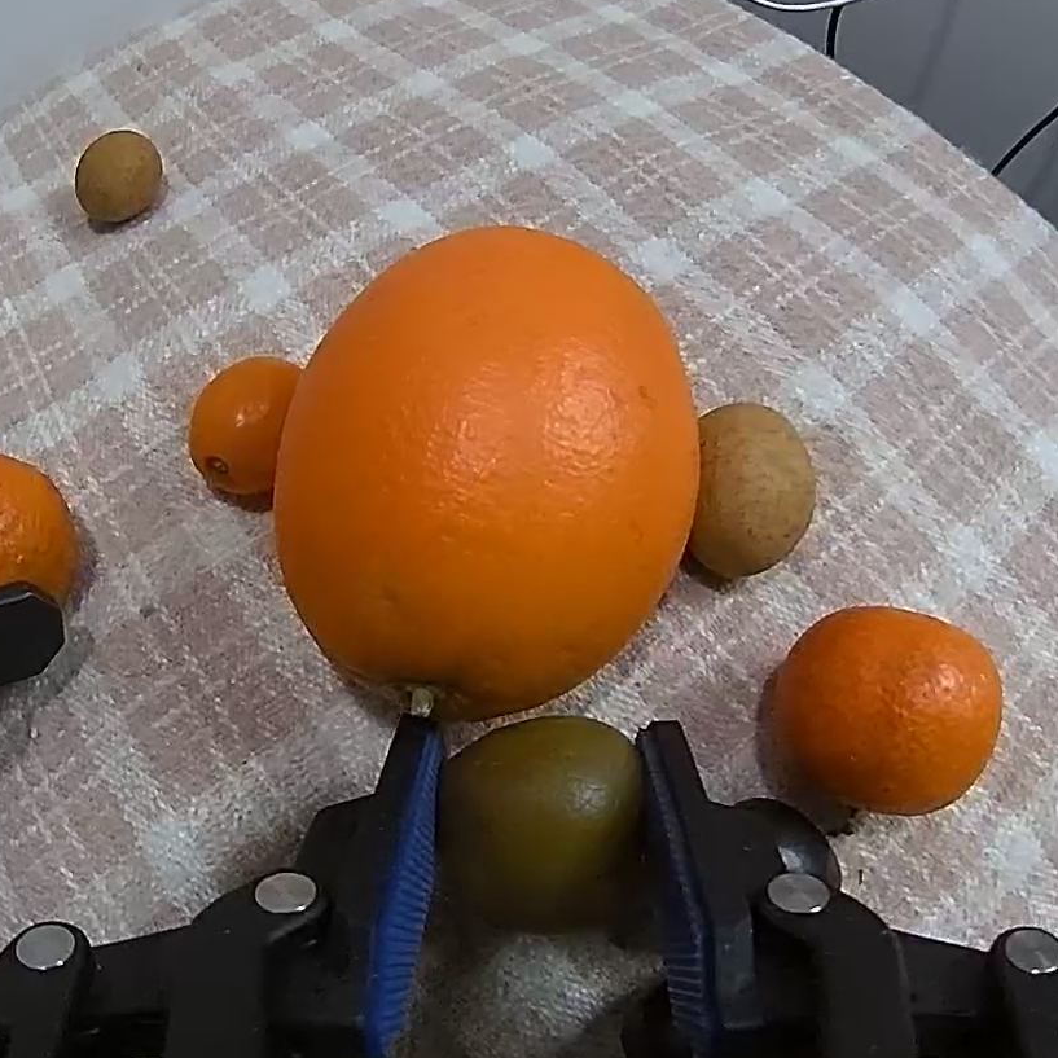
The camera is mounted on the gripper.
<question>If this photo were mirrored left to right, would the brown fruit at (x=758, y=479) end up on the right half?</question>
<answer>No</answer>
<question>Scanning the photo from top to bottom, which of the brown fruit at (x=758, y=479) or the green-brown fruit at (x=541, y=800) would you reach last?</question>
<answer>The green-brown fruit</answer>
<question>Which horizontal direction in the image must a gripper holding the brown fruit at (x=758, y=479) go to deliver it to the orange at (x=484, y=497), right or left?</question>
<answer>Left</answer>
<question>Trimming the picture strip by strip from its top, does the brown fruit at (x=758, y=479) survive longer than the green-brown fruit at (x=541, y=800)?</question>
<answer>No</answer>
